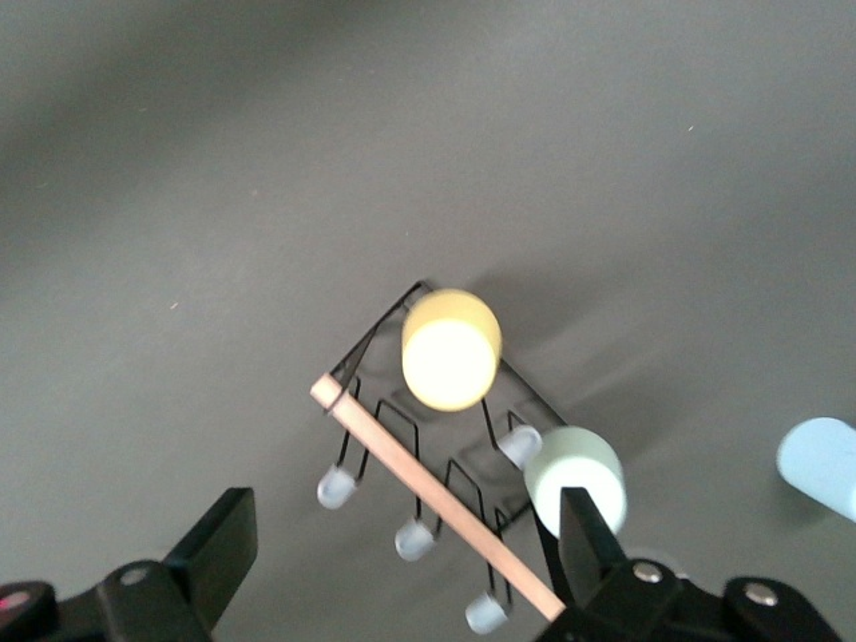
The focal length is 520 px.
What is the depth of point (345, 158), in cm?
44.3
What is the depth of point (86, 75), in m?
0.431
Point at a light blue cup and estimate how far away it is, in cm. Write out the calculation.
Location: (817, 464)
Endpoints: (815, 417), (815, 500)
Apparent size = 500 - 417 = 83 px
Actual size: about 7.7 cm
Depth = focal length * actual size / apparent size = 520 * 7.7 / 83 = 48.2 cm
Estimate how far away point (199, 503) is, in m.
0.512
